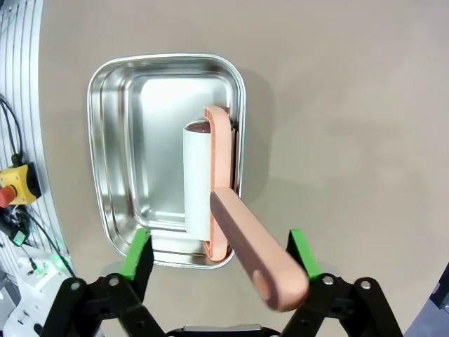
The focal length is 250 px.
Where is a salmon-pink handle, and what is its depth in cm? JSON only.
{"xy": [279, 280], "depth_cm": 9.7}
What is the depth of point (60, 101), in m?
0.241
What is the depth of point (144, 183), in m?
0.265
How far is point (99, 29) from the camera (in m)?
0.213
